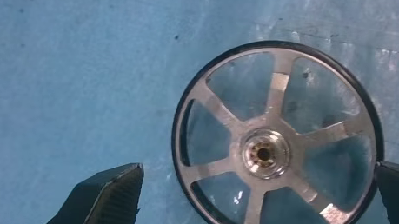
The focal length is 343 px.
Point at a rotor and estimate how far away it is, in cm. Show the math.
Location: (279, 146)
Edge pixels: (172, 146), (381, 146)
Apparent span = 381 - 172 = 209 px
Real span: about 8.1 cm
Depth = focal length * real span / apparent span = 343 * 8.1 / 209 = 13.3 cm
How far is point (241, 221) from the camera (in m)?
0.160
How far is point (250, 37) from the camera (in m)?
0.165
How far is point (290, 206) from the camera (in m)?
0.152
